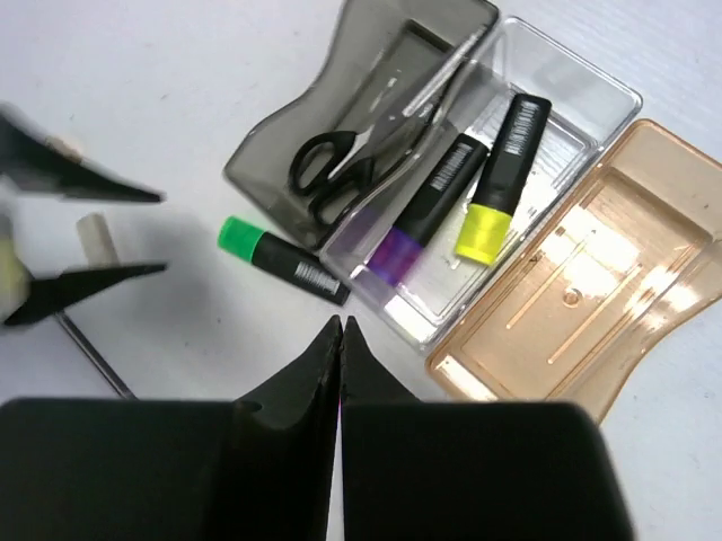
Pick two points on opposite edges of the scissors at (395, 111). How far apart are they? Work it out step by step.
True size ≈ 14.9 cm
Edges: (305, 195), (486, 29)
Apparent size = √((486 − 305)² + (195 − 29)²) = 246 px
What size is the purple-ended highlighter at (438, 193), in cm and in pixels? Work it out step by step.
True size ≈ 10.3 cm
Edges: (380, 276), (477, 141)
Apparent size = √((477 − 380)² + (276 − 141)²) = 166 px
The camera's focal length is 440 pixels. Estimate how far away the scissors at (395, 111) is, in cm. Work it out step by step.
Distance from the camera = focal length × true size / apparent size = 440 × 14.9 / 246 = 26.7 cm
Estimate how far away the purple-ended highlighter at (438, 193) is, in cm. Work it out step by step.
Distance from the camera = focal length × true size / apparent size = 440 × 10.3 / 166 = 27.3 cm
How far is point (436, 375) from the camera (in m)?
0.229
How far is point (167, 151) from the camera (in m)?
0.355
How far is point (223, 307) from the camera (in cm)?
33.7
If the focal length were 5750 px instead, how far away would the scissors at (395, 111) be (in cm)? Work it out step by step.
Distance from the camera = focal length × true size / apparent size = 5750 × 14.9 / 246 = 348.3 cm
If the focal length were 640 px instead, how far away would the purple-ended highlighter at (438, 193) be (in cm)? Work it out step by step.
Distance from the camera = focal length × true size / apparent size = 640 × 10.3 / 166 = 39.7 cm
